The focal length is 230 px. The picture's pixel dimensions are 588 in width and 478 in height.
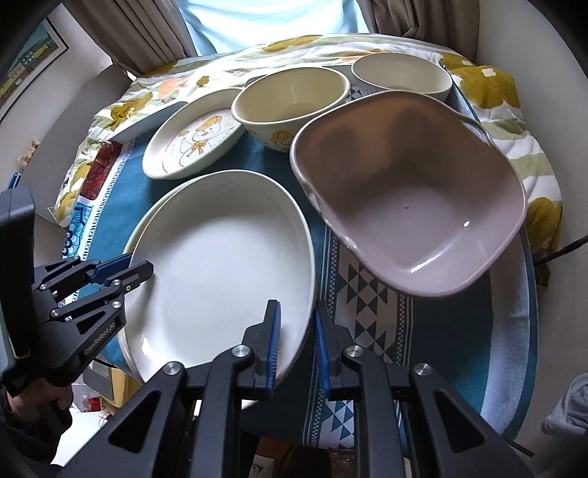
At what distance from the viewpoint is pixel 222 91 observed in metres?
0.266

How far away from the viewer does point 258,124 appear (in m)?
0.165

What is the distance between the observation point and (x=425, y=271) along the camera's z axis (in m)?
0.136

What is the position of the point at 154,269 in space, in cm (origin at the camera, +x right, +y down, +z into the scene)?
(-12.5, 1.7, 17.2)

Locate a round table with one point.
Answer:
(515, 382)

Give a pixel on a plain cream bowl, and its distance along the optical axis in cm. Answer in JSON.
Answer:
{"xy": [401, 77], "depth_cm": 19.5}

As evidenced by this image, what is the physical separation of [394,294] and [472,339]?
78 mm

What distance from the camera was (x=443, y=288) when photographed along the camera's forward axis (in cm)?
9.0

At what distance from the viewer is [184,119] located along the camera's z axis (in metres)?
0.286

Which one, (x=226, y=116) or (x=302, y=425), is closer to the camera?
(x=302, y=425)

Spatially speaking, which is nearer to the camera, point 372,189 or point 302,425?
point 302,425

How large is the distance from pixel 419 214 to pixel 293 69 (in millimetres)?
207

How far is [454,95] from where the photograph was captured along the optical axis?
5.71 inches

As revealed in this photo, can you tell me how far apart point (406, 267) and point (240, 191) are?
0.138m

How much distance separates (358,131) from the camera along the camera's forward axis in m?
0.160

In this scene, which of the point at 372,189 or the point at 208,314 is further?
the point at 372,189

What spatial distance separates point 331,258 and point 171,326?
0.454ft

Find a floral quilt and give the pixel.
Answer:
[489, 88]

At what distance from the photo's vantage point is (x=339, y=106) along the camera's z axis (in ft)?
0.476

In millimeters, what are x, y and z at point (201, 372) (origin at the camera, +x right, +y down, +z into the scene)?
(-35, 45, 69)
